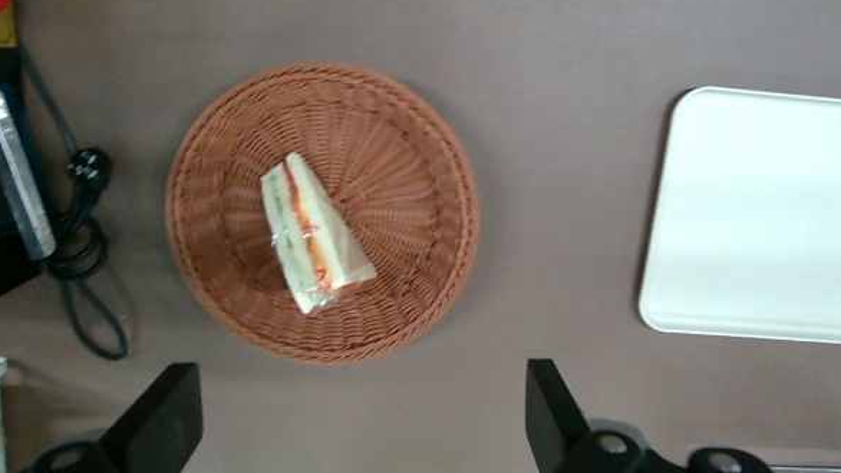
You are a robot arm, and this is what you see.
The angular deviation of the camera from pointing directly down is 18 deg.
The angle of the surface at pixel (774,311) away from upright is 90 deg.
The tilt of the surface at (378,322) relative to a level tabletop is 55 deg.
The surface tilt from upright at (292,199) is 45 deg.
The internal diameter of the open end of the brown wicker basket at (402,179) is 272 mm.
